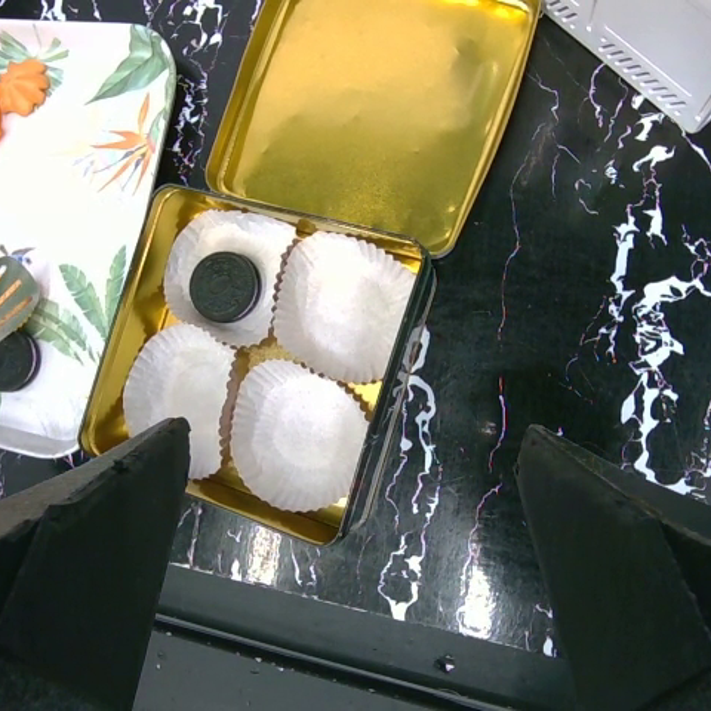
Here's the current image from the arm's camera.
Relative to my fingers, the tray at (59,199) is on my left.
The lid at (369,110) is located 28.2 centimeters from the end effector's fingertips.
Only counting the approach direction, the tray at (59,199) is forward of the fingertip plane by 27.7 centimeters.
